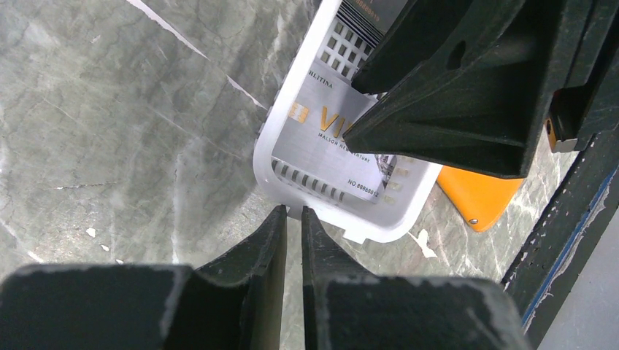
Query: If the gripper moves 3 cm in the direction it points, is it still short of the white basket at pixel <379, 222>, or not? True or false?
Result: False.
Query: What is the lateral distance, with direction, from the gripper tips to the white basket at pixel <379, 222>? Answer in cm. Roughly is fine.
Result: The arm's lateral step to align the jaws with the white basket at pixel <379, 222> is 5 cm right.
